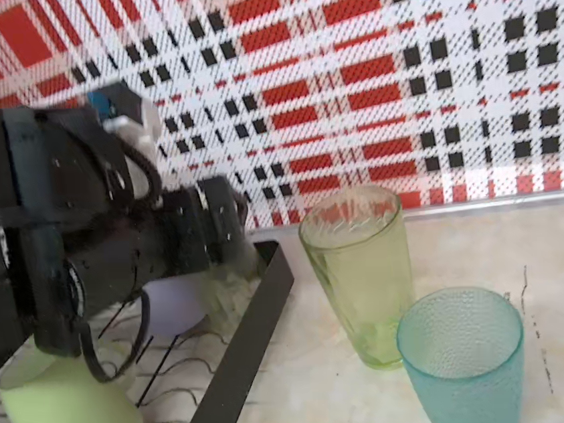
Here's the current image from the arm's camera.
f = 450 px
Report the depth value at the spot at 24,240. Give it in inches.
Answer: Around 10.5 inches.
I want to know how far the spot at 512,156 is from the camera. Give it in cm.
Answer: Around 56.5 centimeters.
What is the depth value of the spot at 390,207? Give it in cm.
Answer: Around 35.6 centimeters.
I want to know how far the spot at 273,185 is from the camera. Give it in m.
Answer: Around 0.719 meters.
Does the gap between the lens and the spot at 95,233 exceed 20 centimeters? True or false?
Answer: True.
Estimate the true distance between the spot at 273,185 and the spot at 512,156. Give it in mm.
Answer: Around 342 millimeters.
